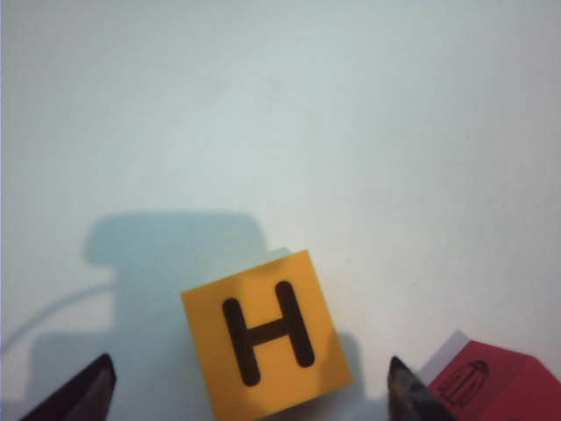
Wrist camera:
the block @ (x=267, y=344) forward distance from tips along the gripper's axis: 3.7 centimeters
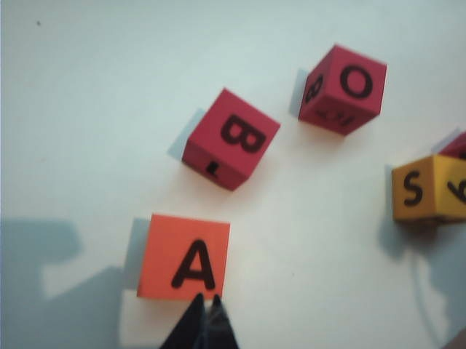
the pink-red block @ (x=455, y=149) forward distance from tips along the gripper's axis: 22.6 centimeters
